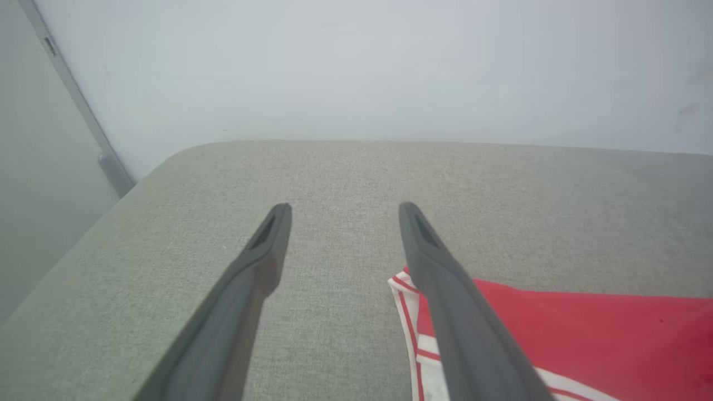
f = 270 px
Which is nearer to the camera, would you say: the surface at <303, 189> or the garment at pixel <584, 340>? The garment at pixel <584, 340>.
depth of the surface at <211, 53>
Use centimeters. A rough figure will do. 57 centimeters.
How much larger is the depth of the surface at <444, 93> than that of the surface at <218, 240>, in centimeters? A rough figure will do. 31 centimeters.
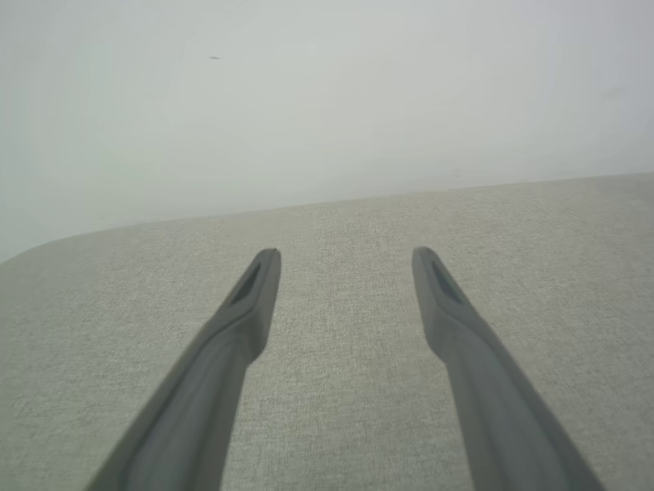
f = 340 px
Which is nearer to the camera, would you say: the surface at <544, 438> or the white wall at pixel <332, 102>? The surface at <544, 438>.
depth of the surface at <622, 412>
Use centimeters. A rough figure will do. 15 centimeters.
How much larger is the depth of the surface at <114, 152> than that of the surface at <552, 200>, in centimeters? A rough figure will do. 22 centimeters.
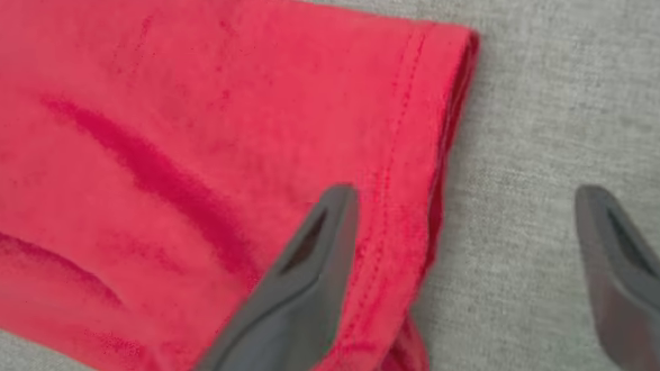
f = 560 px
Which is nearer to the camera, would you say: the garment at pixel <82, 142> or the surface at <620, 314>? The surface at <620, 314>.
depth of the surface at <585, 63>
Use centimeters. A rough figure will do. 14 centimeters.
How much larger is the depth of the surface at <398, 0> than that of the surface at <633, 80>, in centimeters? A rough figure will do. 3 centimeters.
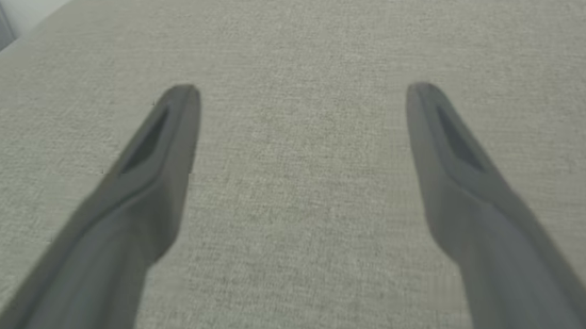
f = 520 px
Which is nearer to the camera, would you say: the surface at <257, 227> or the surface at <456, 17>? The surface at <257, 227>.
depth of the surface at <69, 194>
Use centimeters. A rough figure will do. 28 centimeters.
